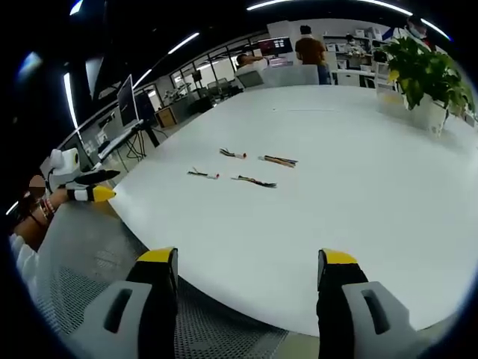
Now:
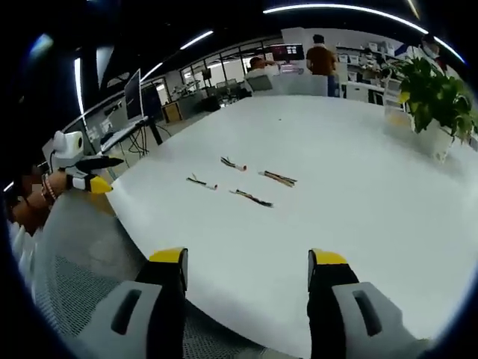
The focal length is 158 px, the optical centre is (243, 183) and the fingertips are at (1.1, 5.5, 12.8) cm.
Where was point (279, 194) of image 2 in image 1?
[281, 175]
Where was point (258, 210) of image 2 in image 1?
[261, 192]
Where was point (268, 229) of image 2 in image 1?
[274, 209]
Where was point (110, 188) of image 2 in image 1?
[113, 194]
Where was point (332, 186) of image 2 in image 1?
[333, 163]
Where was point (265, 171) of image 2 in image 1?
[264, 155]
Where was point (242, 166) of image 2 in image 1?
[241, 154]
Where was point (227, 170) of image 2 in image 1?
[227, 160]
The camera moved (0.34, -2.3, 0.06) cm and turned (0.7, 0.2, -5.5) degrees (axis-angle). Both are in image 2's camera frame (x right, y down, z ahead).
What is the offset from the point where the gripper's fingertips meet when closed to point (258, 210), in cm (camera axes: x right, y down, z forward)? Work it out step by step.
Match in image 1: (261, 192)
Lens distortion: small
Without the rotation = (261, 192) rotated by (-0.7, -0.2, 5.5) degrees = (259, 196)
Shift in y = 196 - 210 = -14 px
Pixels from centre = 196 - 183 = 13 px
Depth = (focal length · move down - pixels from centre · move ahead) / shift = (158 · (-2.3) - 13 · 0.06) / (-14) = (-363.4 - 0.78) / (-14) = -364.18 / (-14) = 26.0 cm
Right of the camera ≈ 2.4 cm
Down from the camera ≈ 4.6 cm
From the fingertips = (right, down, depth) - fingertips = (2.4, 4.6, 26.0) - (1.1, 5.5, 12.8) = (1.3, -0.9, 13.2) cm
Would the fingertips close on that exact spot? no
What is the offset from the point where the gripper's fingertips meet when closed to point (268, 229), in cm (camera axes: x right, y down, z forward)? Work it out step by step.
Match in image 1: (274, 209)
Lens distortion: too large to triangulate
Estimated depth ≈ 21.8 cm
Right of the camera ≈ 3.5 cm
Down from the camera ≈ 6.7 cm
From the fingertips = (right, down, depth) - fingertips = (3.5, 6.7, 21.8) - (1.1, 5.5, 12.8) = (2.4, 1.2, 9.0) cm
Would the fingertips close on that exact spot? no
